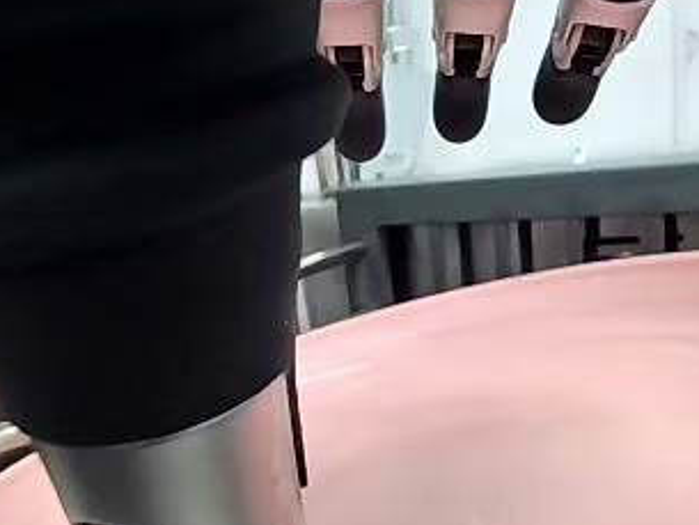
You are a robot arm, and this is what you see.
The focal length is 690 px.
Question: In three-dimensional space, how far apart are point (x=503, y=310) and point (x=19, y=267)?
Answer: Somewhere around 22 centimetres.

Question: Please give distance of point (x=285, y=427) from point (x=530, y=312).
Answer: Around 19 centimetres.

Question: what depth is point (x=285, y=427) at
Answer: Maybe 7 centimetres.

Question: Where along the depth axis is point (x=503, y=310), counting from the camera?
Answer: Point (x=503, y=310) sits about 25 centimetres away.

